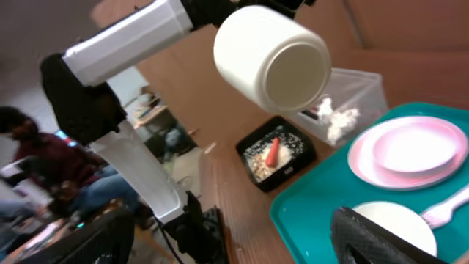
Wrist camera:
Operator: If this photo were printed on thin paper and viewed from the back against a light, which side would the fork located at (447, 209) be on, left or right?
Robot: Left
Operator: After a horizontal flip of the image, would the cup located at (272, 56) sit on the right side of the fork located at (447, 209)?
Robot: Yes
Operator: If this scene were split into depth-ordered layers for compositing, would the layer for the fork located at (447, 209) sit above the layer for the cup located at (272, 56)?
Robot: No
